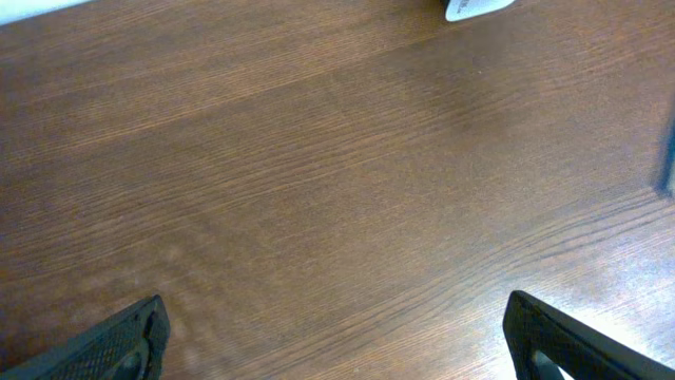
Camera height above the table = 34.9 cm
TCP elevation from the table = 25.1 cm
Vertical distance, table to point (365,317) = 0.0 cm
